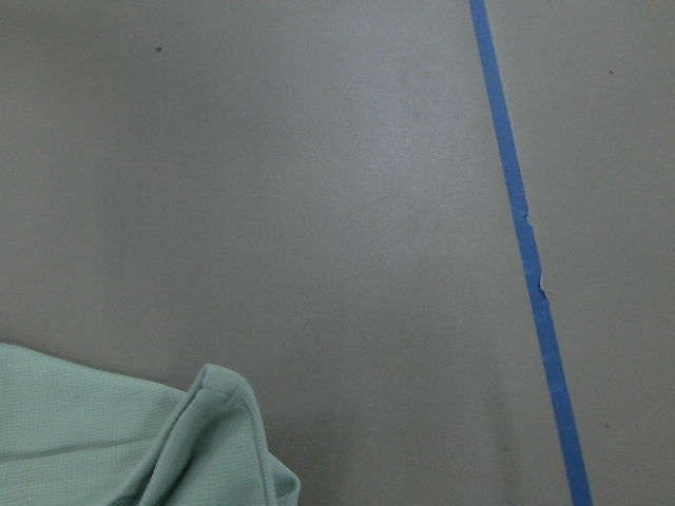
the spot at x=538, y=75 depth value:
31.5 centimeters
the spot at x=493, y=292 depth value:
28.0 centimeters
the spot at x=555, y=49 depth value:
32.0 centimeters
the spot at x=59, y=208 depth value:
30.0 centimeters
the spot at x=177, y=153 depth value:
30.8 centimeters
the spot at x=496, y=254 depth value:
28.5 centimeters
